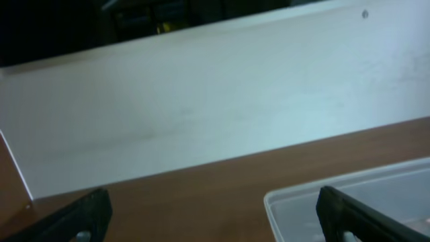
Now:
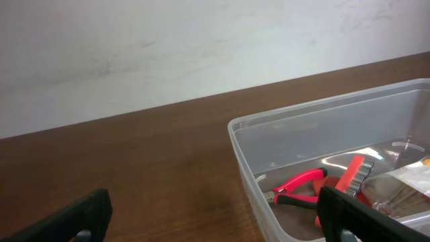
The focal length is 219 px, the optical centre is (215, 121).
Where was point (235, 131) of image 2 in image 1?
[271, 204]
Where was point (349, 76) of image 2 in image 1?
[384, 135]
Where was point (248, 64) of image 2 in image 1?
[279, 125]
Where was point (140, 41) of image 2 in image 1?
[183, 109]
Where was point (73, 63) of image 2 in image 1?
[127, 128]
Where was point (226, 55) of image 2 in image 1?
[258, 118]
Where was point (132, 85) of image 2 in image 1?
[173, 145]
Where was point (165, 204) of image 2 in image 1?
out of view
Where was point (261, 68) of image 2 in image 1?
[292, 129]
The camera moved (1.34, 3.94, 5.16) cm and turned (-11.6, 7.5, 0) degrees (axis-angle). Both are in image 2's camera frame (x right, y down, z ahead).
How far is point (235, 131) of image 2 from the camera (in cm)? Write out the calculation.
Match in image 1: (271, 204)
Lens distortion: small
Corrected for the turn = (271, 204) rotated by (11.6, -7.5, 0) degrees = (239, 155)
Shift in y = 155 − 131 = 24 px
Pixels from centre = 155 − 121 = 34 px
Depth = (focal length × move down − pixels from centre × move ahead) ÷ shift = (219 × 3.94 − 34 × 5.16) ÷ 24 = (862.86 − 175.44) ÷ 24 = 687.42 ÷ 24 = 28.6 cm
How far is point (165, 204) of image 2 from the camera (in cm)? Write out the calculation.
Match in image 1: out of view, so can't triangulate
Depth by eye ≈ 31.3 cm
